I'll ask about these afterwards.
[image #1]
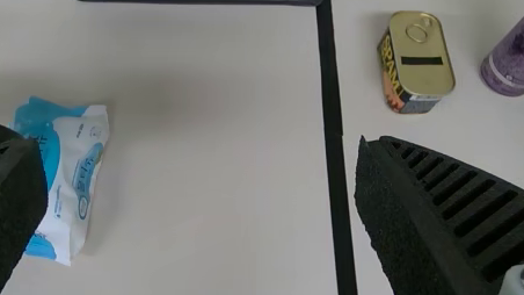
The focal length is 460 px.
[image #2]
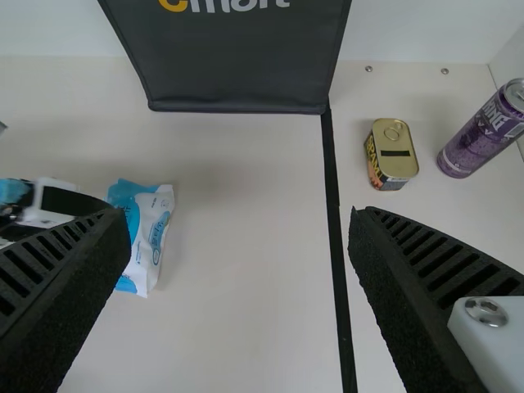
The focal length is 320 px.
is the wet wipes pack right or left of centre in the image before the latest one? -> Left.
